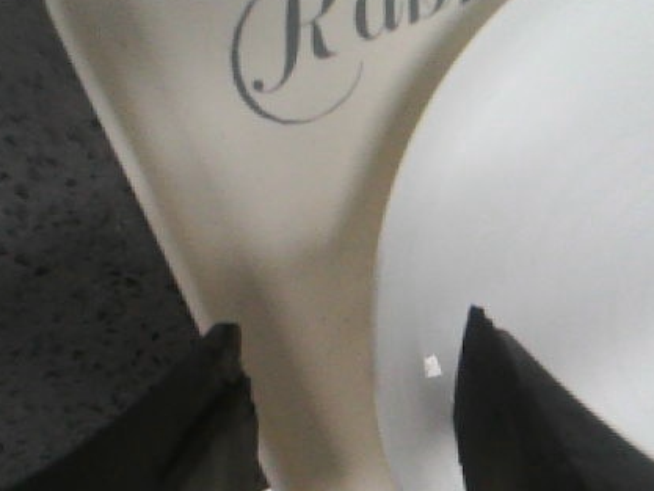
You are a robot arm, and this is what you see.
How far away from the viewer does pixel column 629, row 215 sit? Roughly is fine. 7 inches or so.
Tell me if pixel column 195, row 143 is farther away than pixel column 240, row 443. yep
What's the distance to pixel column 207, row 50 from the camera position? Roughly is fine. About 7 inches from the camera.
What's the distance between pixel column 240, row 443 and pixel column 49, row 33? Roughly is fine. Looks like 4 inches.
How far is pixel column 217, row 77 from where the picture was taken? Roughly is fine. 7 inches from the camera.
